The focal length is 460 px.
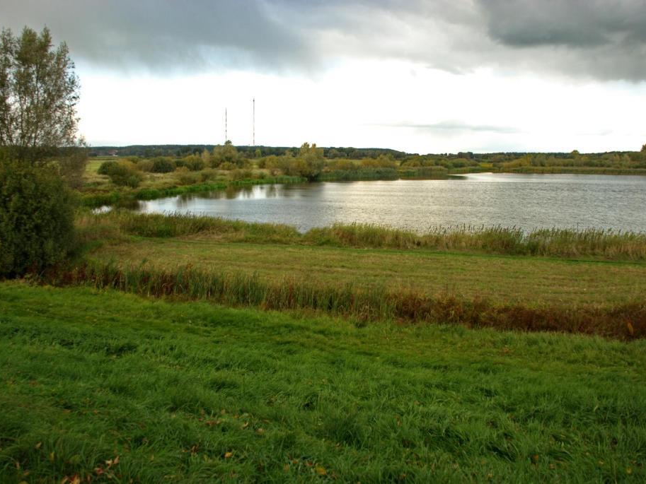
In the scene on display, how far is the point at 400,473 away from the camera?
3408 mm

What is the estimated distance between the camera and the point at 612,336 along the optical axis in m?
8.54

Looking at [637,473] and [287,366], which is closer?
[637,473]

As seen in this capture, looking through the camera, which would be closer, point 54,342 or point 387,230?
point 54,342

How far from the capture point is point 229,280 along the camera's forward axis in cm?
1099

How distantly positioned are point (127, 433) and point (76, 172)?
22.0 meters

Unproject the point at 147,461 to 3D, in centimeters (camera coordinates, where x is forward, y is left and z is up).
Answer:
(320, 122, -153)

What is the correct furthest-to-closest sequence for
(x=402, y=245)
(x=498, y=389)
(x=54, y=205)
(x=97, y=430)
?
(x=402, y=245), (x=54, y=205), (x=498, y=389), (x=97, y=430)

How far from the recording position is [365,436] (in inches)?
156

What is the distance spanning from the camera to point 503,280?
46.0ft

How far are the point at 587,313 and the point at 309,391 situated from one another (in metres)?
7.58

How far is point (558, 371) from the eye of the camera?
6524 mm

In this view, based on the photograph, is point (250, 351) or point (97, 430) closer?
point (97, 430)

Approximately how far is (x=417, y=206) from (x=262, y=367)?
36255mm

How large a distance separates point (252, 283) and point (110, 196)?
4292cm

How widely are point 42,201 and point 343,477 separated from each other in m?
13.7

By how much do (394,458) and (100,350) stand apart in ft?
14.2

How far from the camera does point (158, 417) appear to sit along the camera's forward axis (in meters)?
3.94

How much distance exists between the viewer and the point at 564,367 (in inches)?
265

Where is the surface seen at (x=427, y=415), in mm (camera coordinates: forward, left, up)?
(4569, -1039, -1728)

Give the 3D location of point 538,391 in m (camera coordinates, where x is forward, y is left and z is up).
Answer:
(5.37, -2.51, -1.74)

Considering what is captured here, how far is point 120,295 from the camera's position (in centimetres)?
1024

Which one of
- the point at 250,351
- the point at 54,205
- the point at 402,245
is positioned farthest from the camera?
the point at 402,245
